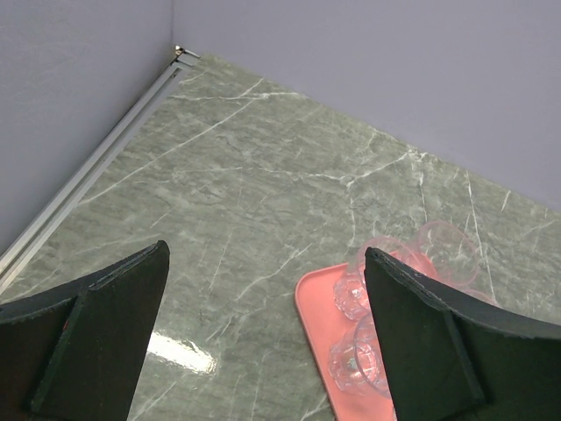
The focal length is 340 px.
Looking at this photo, would you say the spot at pixel column 391, row 21 is nearer to the camera than the spot at pixel column 288, row 83? (yes/no) Answer: Yes.
Camera distance of the spot at pixel column 262, row 178? Answer: The depth of the spot at pixel column 262, row 178 is 510 millimetres.
Measure how far the spot at pixel column 457, row 273 and the spot at pixel column 536, row 18 are from each other. Answer: The spot at pixel column 536, row 18 lies at a distance from the spot at pixel column 457, row 273 of about 355 millimetres.
